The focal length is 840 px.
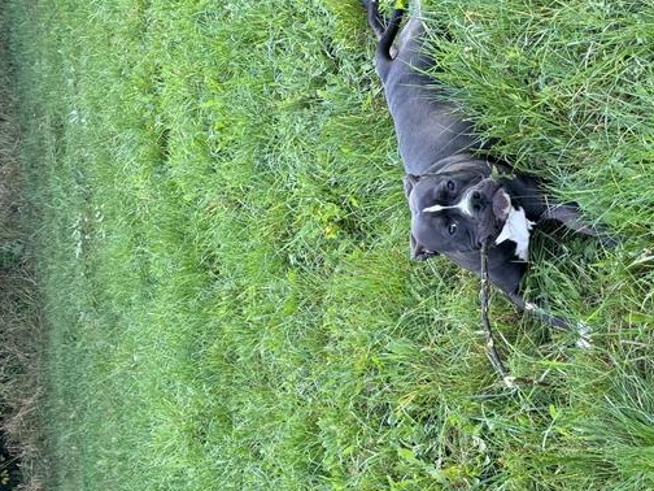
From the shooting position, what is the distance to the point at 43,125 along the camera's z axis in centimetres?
632

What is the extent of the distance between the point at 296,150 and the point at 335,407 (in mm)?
996

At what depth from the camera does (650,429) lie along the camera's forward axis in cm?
204

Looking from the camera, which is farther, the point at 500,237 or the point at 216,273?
the point at 216,273

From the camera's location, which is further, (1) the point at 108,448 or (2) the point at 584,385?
(1) the point at 108,448

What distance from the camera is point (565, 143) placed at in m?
2.23

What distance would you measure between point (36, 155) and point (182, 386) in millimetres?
3127

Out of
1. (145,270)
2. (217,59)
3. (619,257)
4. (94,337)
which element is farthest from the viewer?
(94,337)

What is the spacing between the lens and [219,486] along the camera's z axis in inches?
148

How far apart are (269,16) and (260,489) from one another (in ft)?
6.40

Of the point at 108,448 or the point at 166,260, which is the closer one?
the point at 166,260

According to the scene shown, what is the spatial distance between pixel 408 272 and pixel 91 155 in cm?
326

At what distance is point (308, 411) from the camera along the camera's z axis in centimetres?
324

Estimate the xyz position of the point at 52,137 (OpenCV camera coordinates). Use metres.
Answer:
(-2.00, -0.79, 6.17)

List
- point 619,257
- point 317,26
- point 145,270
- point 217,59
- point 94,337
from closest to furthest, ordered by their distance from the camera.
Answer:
point 619,257, point 317,26, point 217,59, point 145,270, point 94,337

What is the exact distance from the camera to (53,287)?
20.0 ft

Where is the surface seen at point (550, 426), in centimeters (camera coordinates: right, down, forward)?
(60, 49, 227)

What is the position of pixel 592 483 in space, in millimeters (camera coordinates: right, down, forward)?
(696, 624, 2205)

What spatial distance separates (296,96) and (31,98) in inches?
157

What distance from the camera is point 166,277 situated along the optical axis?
4.25m

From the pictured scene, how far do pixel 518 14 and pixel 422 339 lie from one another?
1044mm

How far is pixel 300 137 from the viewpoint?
129 inches

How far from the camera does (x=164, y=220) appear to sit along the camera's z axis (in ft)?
13.9
